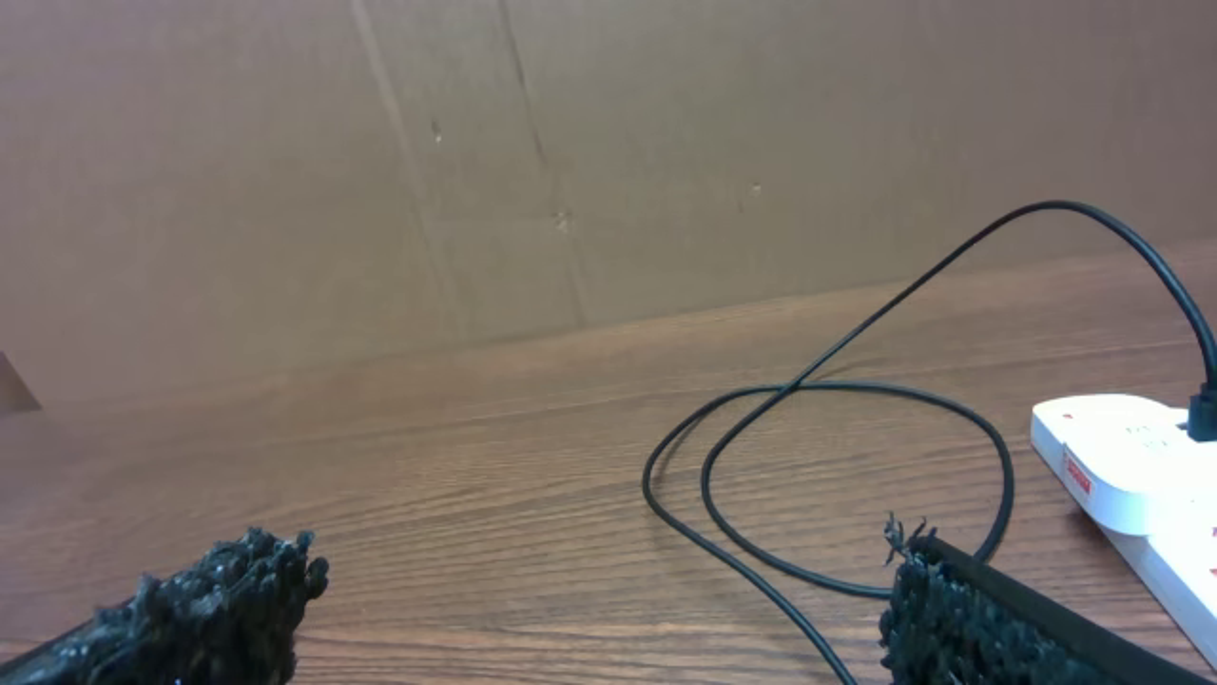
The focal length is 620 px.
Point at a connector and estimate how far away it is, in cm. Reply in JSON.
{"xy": [1202, 411], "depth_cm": 24.8}
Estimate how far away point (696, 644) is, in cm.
29.3
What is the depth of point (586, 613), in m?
0.324
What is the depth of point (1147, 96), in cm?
48.7
